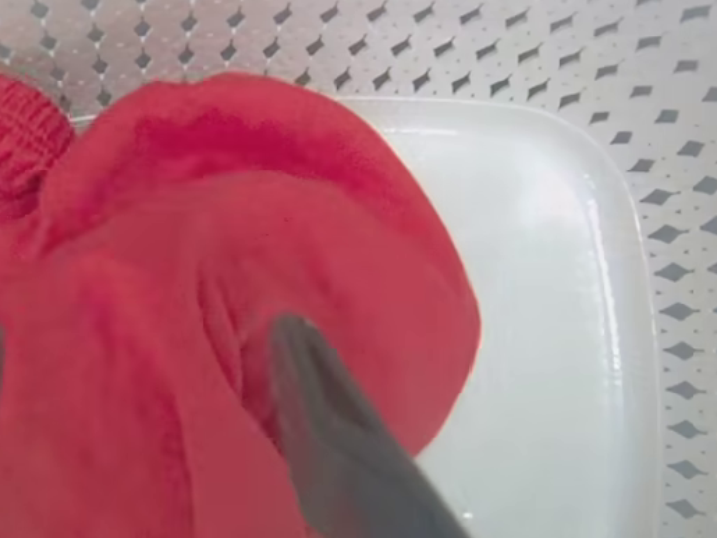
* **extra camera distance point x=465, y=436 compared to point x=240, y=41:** 2.7 inches
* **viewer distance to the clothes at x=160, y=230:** 5.9 inches
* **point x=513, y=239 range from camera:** 10.5 inches
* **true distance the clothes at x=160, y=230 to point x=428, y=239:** 3.2 inches
